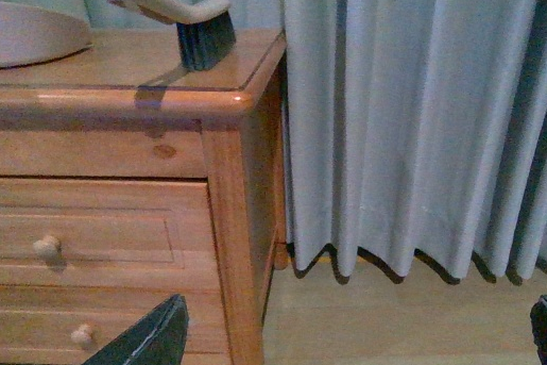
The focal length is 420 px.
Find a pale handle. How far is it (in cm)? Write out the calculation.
Location: (47, 247)
Opposite edges: (33, 247), (60, 247)
Apparent span = 60 - 33 = 27 px
Actual span: about 2.8 cm
Distance from the camera = focal length * actual span / apparent span = 420 * 2.8 / 27 = 43.6 cm
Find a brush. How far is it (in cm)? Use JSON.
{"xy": [207, 39], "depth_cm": 51.1}
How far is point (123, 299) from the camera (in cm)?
52.0
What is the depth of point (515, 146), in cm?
74.8
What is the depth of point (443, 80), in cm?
69.5
